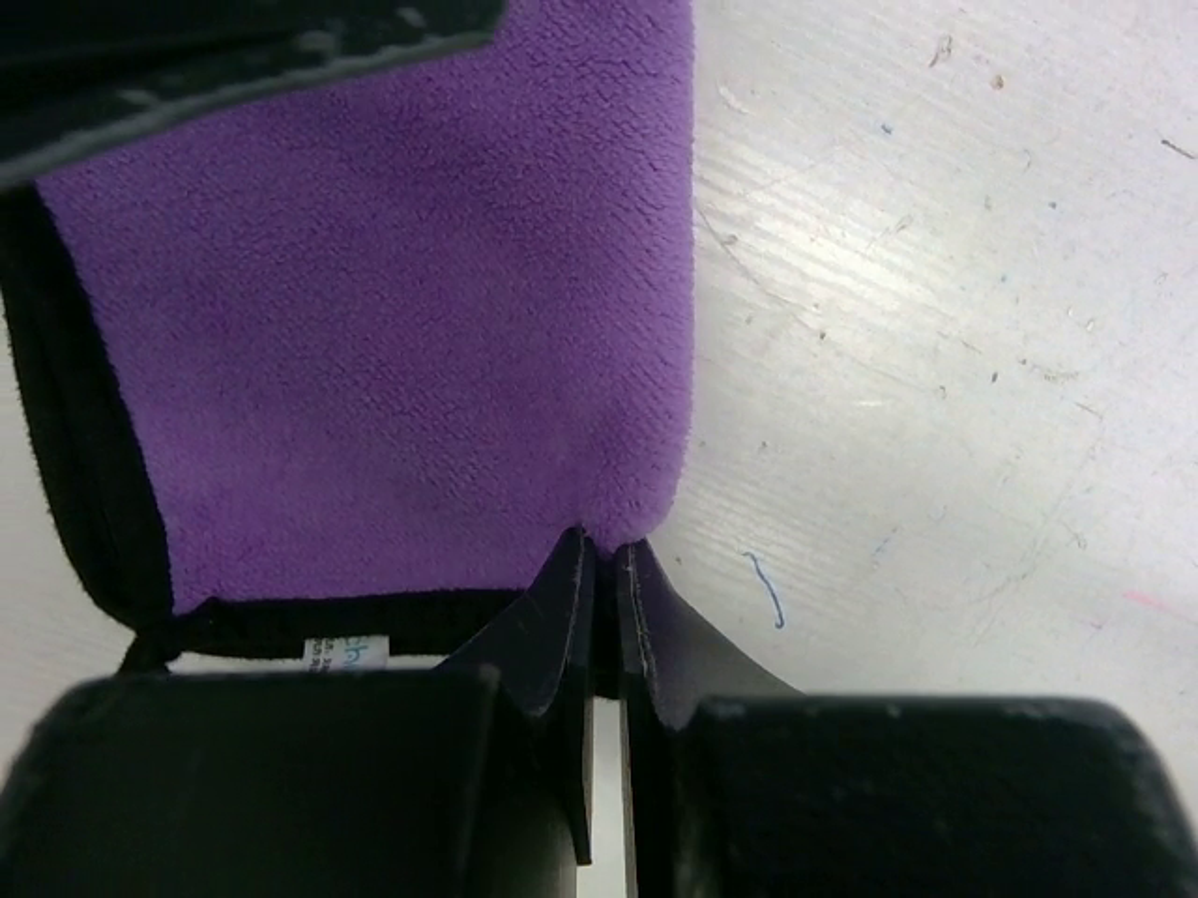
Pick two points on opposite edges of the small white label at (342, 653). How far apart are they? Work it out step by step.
Real size ≈ 1.9 cm
Opposite edges: (306, 653), (388, 653)
Size in pixels = 388 - 306 = 82 px
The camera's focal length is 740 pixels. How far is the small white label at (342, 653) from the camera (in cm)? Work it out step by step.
Depth = focal length * real size / size in pixels = 740 * 1.9 / 82 = 17.1 cm
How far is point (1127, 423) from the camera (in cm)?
19.0
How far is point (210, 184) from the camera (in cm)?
14.3
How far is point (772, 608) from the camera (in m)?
0.198
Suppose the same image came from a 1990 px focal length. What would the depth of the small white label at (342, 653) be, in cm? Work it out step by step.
Depth = focal length * real size / size in pixels = 1990 * 1.9 / 82 = 46.1 cm
